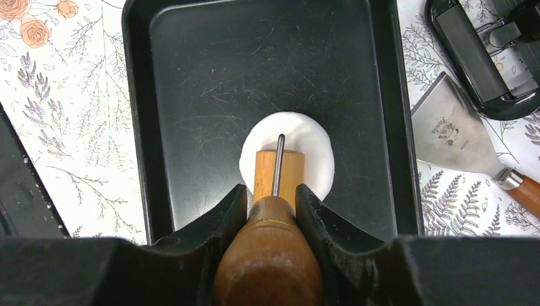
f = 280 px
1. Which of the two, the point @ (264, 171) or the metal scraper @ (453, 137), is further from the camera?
metal scraper
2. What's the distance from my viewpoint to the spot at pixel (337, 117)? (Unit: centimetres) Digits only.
26.1
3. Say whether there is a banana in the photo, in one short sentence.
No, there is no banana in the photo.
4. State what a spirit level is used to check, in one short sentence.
A spirit level checks whether a surface is perfectly horizontal or vertical.
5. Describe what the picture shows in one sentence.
Seen from above, a gripper holds a wooden-handled object over a round white item in a dark rectangular tray, which rests on a surface printed with flowers and leaves, with a metal scraper to the right.
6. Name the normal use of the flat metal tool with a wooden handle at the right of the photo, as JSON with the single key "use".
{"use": "scraping, lifting or spreading material"}
